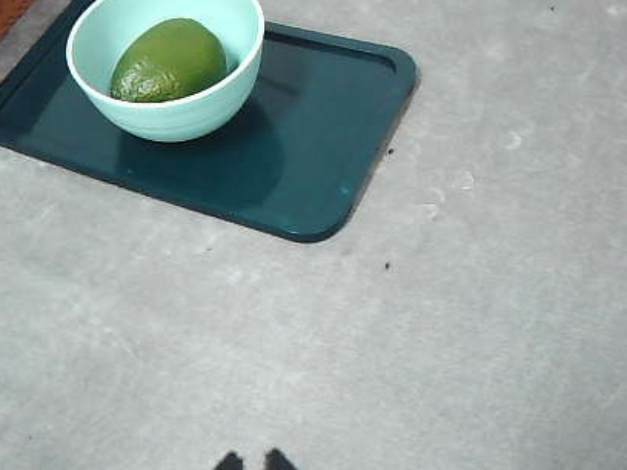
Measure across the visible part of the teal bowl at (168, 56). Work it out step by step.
True size ≈ 11.6 cm
Endpoints: (66, 56), (260, 56)
Apparent size = 260 - 66 = 194 px
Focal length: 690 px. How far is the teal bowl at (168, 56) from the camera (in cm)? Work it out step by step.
Distance = focal length · true size / apparent size = 690 · 11.6 / 194 = 41.3 cm
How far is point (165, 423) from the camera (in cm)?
35.4
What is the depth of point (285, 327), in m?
0.375
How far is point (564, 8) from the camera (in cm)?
47.6
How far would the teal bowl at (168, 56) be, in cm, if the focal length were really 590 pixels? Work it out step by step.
Distance = focal length · true size / apparent size = 590 · 11.6 / 194 = 35.3 cm
